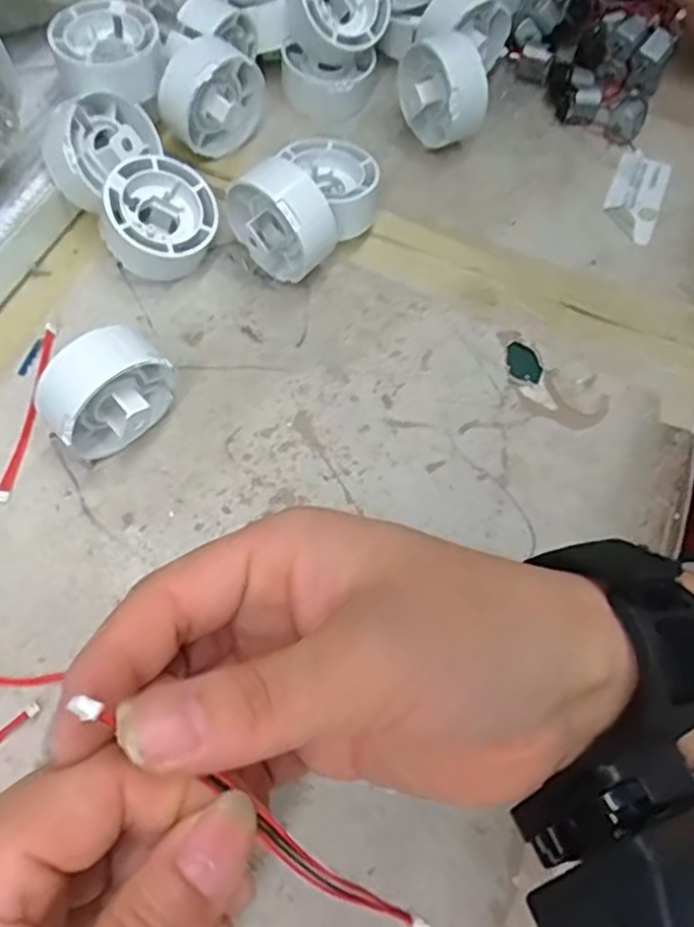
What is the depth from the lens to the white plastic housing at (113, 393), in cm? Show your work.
Opposite edges: (151, 343), (57, 438)
Actual span across the line of sight ≈ 5.6 cm
Apparent span = √((151 - 57)² + (438 - 343)²) = 134 px
Focal length ≈ 710 px
Depth = focal length · actual span / apparent span = 710 · 5.6 / 134 = 29.7 cm
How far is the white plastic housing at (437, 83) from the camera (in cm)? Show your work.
Opposite edges: (440, 33), (440, 149)
Actual span across the line of sight ≈ 6.4 cm
Apparent span = 149 - 33 = 116 px
Depth = focal length · actual span / apparent span = 710 · 6.4 / 116 = 39.2 cm
